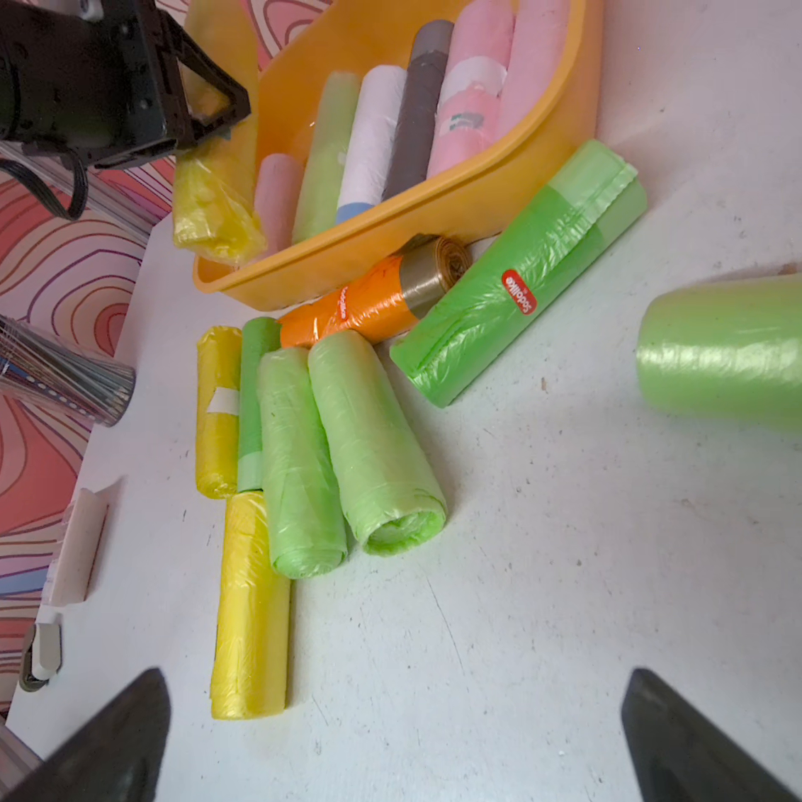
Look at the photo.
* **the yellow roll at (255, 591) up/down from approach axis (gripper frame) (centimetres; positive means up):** -14.2
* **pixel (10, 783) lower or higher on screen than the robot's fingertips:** lower
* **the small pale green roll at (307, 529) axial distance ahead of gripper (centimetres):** 16.7
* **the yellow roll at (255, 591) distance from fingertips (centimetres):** 24.0
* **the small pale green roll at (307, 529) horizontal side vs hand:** left
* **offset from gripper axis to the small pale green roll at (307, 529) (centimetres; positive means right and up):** [-5.5, -9.2]
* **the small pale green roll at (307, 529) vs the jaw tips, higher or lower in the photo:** higher
